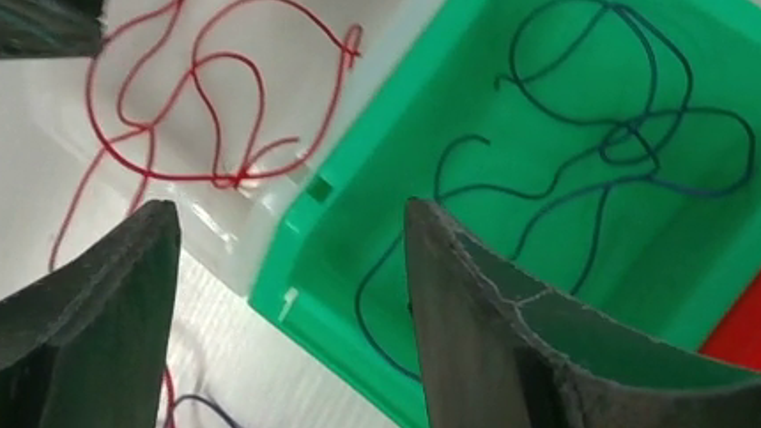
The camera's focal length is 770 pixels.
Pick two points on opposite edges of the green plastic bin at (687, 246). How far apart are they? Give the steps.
Physical span: about 12.0 cm
Edge pixels: (397, 68), (722, 315)
Span in pixels = sqrt((722 - 397)^2 + (315 - 68)^2) = 408 px
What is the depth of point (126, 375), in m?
0.10
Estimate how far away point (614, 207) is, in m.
0.30
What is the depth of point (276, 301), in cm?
28.0
